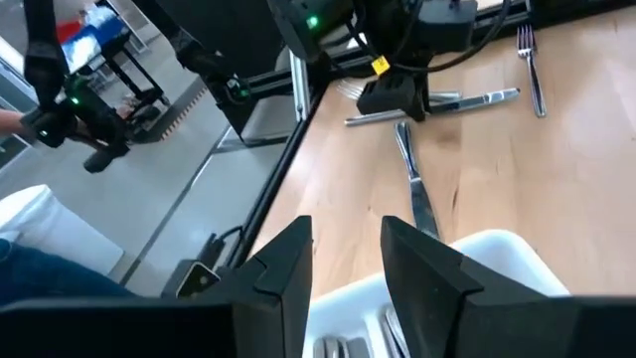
1. Say the depth of the spot at (582,233). (in mm)
247
2. Estimate, in the real 3D scene, the distance from the spot at (215,276) to the spot at (89,24). (in mm)
4028
3. The spot at (591,35) further away than the spot at (552,292)? Return a boolean.
True
4. Verify: the spot at (89,24) has smaller depth from the camera than the spot at (64,168). Return a boolean.
True
5. Estimate the camera's range to the spot at (215,276). (in mm)
357
6. Can you tell how far the spot at (531,58) is from the camera (mm)?
400
7. The spot at (591,35) to the spot at (64,168), how far (mm)?
5069
8. Please compute the straight-line distance between the spot at (582,233) and the spot at (552,292). (in mm)
90
